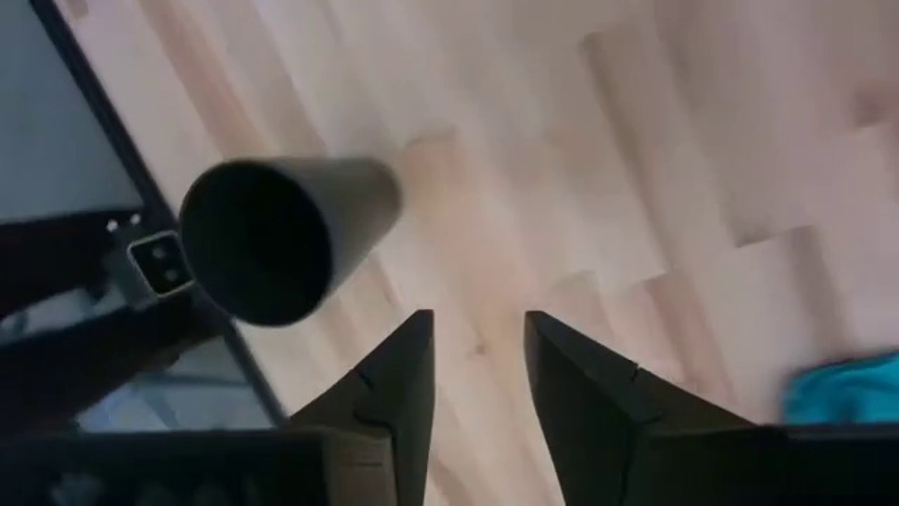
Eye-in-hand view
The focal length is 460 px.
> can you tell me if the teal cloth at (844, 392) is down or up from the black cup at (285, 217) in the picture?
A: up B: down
B
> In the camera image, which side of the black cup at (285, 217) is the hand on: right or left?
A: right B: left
A
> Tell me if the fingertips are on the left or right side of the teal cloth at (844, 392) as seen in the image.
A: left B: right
A
